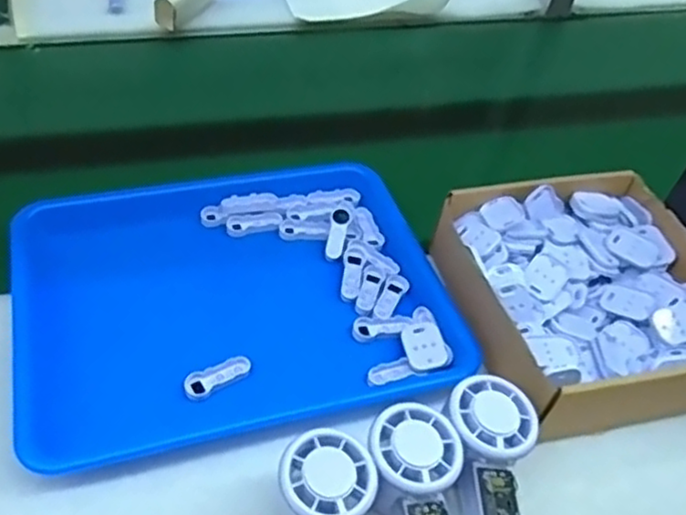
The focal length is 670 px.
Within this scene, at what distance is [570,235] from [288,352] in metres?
0.259

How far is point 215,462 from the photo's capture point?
18.37 inches

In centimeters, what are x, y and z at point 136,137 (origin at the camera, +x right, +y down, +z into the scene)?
(-22.8, -13.3, 71.9)

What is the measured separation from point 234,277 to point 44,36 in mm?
432

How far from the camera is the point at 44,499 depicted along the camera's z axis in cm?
42.5

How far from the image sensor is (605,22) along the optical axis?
1.026 metres

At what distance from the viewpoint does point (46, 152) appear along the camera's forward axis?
0.675 m

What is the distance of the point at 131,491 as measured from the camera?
0.444m

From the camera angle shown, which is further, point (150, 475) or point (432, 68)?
point (432, 68)

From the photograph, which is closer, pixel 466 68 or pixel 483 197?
pixel 483 197

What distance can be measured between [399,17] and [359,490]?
0.684 meters

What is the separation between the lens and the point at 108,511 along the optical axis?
433 mm

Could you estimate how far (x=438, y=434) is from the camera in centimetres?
44.0

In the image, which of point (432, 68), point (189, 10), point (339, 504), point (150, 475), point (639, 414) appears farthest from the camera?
point (432, 68)

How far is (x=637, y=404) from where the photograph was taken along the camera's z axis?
51.4cm

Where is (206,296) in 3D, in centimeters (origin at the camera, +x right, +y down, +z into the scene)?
(-12.1, 3.4, 59.0)

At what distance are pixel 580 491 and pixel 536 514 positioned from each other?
0.038 m

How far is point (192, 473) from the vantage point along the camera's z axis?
459 millimetres

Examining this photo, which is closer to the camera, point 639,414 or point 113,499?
point 113,499

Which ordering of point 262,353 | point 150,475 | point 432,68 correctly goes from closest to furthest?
1. point 150,475
2. point 262,353
3. point 432,68

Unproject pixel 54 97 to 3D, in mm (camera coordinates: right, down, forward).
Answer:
(-381, -211, 846)

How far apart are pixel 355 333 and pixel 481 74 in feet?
2.098

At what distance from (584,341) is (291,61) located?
0.564 metres
